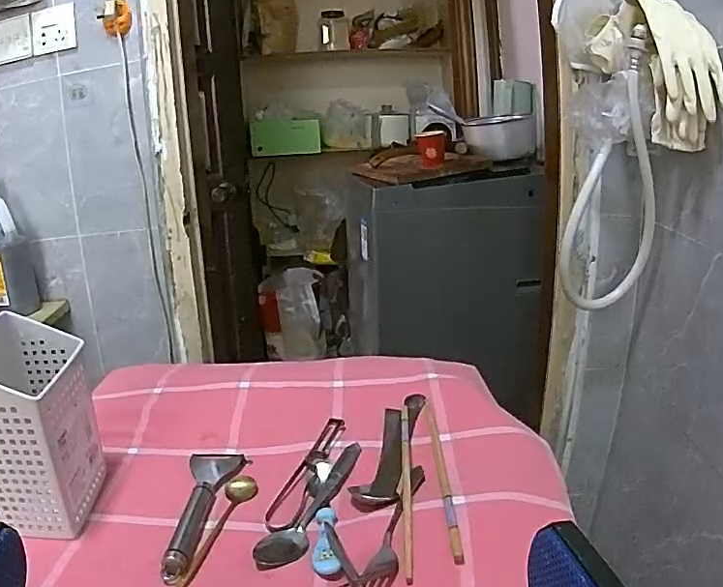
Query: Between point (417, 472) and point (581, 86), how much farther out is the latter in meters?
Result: ~0.450m
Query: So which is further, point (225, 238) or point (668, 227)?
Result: Point (225, 238)
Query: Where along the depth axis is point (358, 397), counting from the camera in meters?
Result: ~0.614m
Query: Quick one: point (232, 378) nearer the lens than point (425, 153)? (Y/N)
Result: Y
